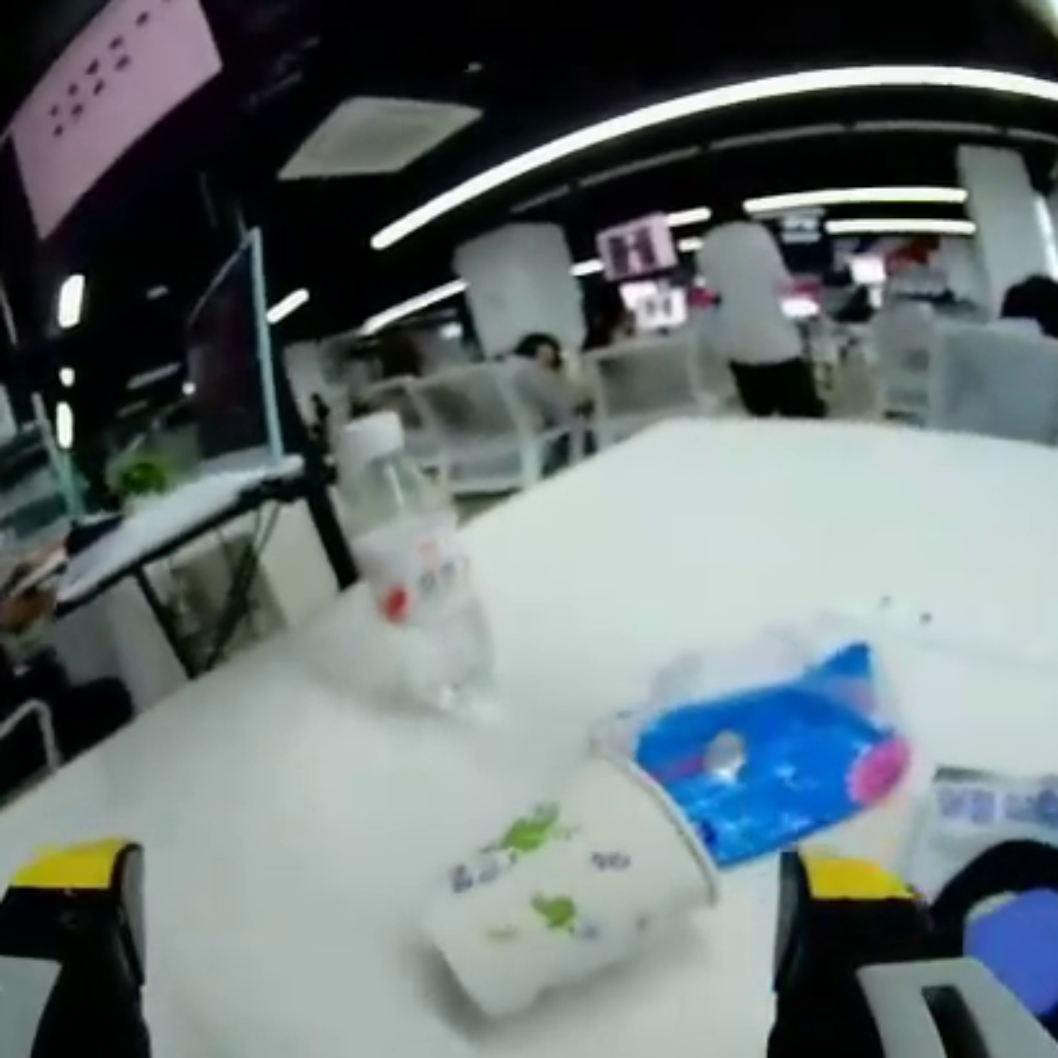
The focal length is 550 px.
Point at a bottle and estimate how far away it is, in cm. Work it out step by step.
Location: (402, 513)
Edge pixels: (360, 576), (462, 547)
Span in the image = √((462 - 360)² + (576 - 547)²) = 106 px
Real span ≈ 5.8 cm
Depth = focal length × real span / span in the image = 550 × 5.8 / 106 = 30.1 cm
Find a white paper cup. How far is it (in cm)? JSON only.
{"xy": [601, 868], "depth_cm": 14.1}
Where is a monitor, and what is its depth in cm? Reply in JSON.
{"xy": [230, 341], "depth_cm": 50.7}
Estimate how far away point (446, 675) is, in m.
0.324
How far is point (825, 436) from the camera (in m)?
0.617
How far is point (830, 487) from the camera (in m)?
0.462
